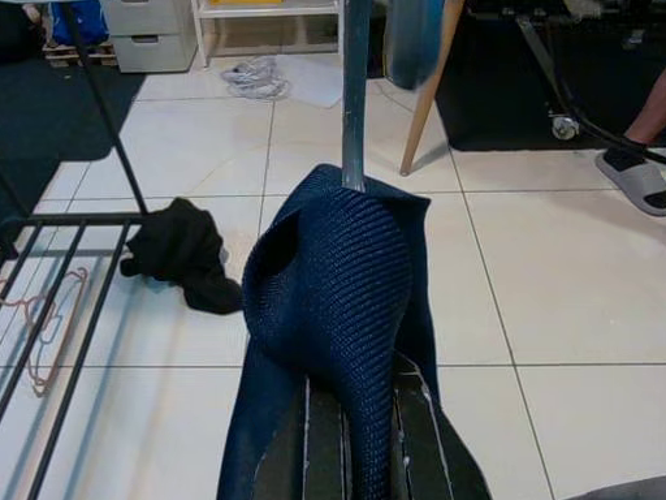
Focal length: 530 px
- So which is further, pixel (139, 287) or pixel (264, 406)?
- pixel (139, 287)
- Give me the depth of pixel (449, 155). Don't use digits.
- one hundred sixty-two centimetres
- Camera distance of pixel (20, 399)? Don't use digits.
- one hundred one centimetres
- Give me the range from the camera to pixel (193, 345). Don't use digits.
- one hundred thirteen centimetres
